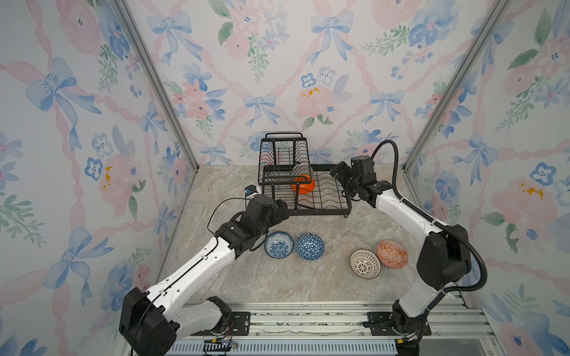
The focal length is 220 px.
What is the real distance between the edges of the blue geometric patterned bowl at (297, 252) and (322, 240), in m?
0.114
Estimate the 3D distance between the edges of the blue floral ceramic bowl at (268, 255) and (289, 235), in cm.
11.7
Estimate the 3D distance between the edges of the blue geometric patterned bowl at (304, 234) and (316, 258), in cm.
10.9
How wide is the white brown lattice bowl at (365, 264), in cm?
11.1
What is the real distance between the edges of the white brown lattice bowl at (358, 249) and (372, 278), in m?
0.113
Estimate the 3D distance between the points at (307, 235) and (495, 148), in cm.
71.0
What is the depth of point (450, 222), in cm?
93.4
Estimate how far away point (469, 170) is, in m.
0.830
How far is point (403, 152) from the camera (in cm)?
118.9
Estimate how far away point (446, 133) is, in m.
0.962
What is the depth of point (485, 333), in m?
0.742
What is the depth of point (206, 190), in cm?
112.9
